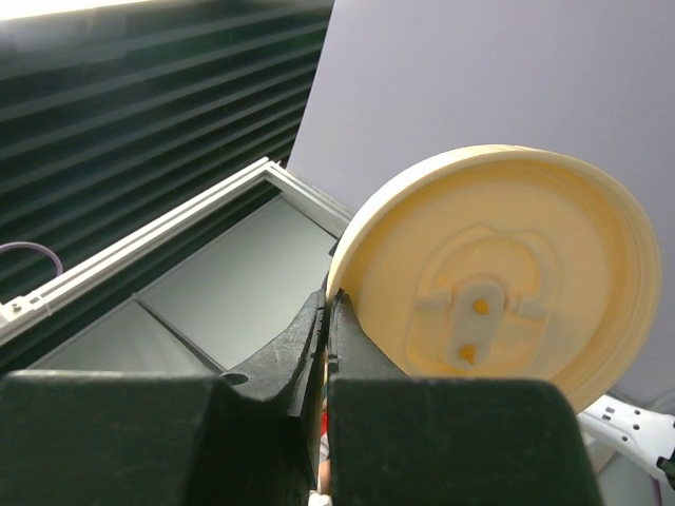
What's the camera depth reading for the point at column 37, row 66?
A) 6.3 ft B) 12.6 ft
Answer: A)
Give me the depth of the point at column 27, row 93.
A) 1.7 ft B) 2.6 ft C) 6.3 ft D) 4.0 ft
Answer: C)
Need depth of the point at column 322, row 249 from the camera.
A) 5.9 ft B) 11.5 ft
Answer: B)
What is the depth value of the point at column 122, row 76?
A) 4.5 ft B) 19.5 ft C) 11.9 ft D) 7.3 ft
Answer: D)
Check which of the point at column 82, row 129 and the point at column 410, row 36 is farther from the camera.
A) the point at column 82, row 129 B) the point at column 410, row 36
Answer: A)
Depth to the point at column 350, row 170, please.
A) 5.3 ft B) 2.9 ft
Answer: B)
